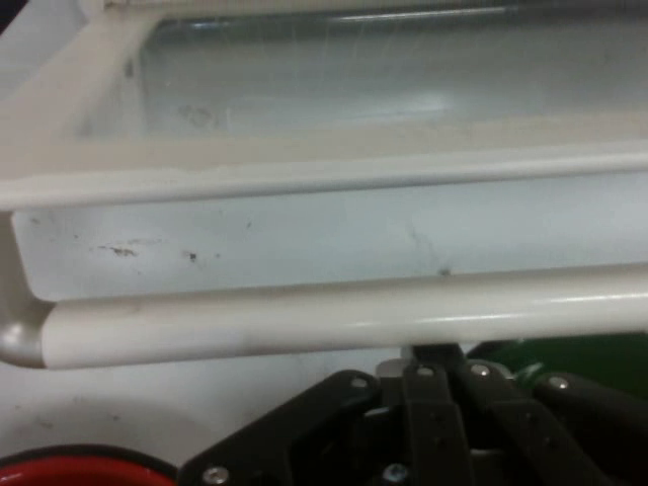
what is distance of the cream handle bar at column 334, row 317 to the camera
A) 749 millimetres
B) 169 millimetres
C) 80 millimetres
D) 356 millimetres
B
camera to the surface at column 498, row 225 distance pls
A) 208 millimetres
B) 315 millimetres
B
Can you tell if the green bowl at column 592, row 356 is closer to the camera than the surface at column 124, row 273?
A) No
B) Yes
B
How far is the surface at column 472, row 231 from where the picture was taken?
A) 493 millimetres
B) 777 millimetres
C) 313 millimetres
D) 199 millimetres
C
